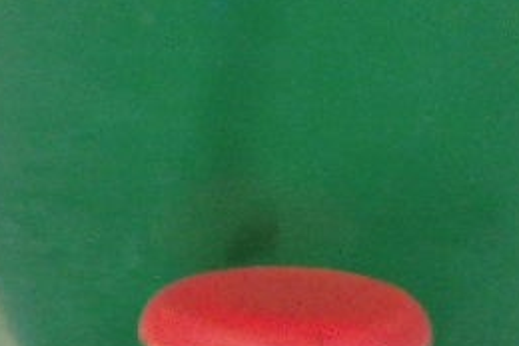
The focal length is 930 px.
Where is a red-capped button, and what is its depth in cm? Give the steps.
Location: (246, 323)
Edges: (140, 323), (428, 323)
Span in pixels = 428 - 140 = 288 px
True span ~ 4.2 cm
Depth = focal length * true span / span in pixels = 930 * 4.2 / 288 = 13.6 cm
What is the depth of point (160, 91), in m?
0.147
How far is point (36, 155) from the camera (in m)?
0.149
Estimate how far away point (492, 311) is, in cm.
15.6
